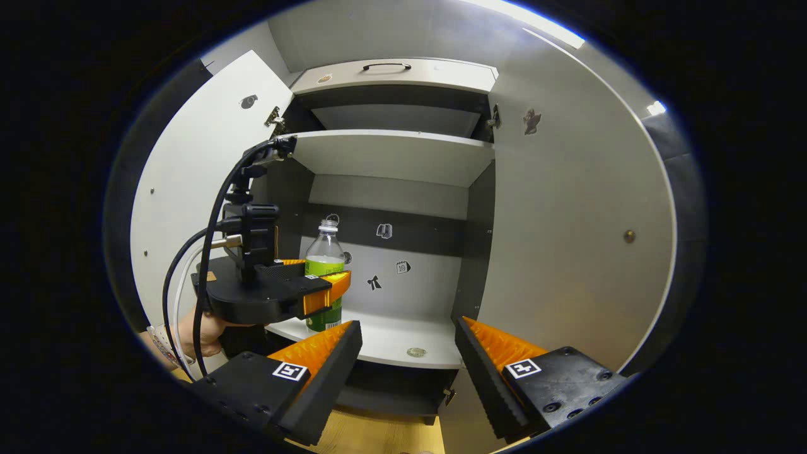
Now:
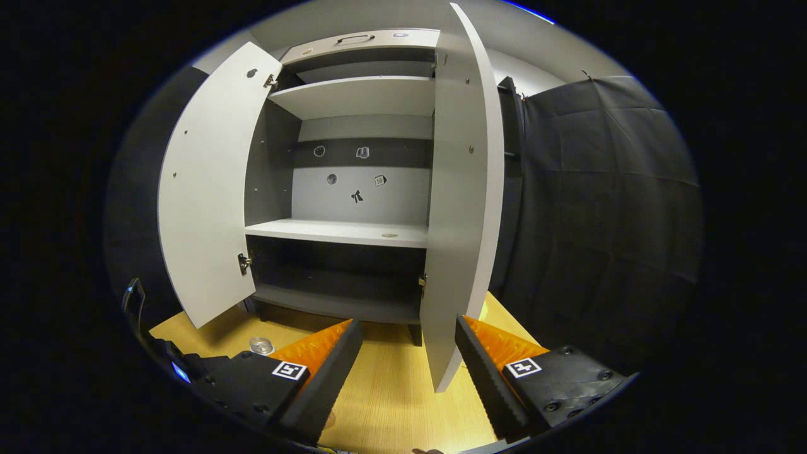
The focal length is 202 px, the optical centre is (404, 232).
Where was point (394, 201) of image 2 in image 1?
[417, 294]
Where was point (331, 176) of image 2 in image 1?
[345, 255]
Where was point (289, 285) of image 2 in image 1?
hidden
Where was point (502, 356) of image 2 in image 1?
on the gripper
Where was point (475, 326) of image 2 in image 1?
on the gripper
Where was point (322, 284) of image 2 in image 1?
hidden
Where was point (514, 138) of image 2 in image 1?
hidden
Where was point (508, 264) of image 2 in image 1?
hidden
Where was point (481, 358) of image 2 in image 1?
on the gripper
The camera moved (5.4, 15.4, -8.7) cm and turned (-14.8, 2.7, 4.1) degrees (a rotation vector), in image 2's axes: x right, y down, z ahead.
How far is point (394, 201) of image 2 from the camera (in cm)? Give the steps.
Same point in image 1: (417, 294)
Lens distortion: too large to triangulate
Estimated depth ≈ 63.5 cm
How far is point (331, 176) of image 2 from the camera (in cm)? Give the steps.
Same point in image 1: (345, 255)
Lens distortion: too large to triangulate
Estimated depth ≈ 61.7 cm
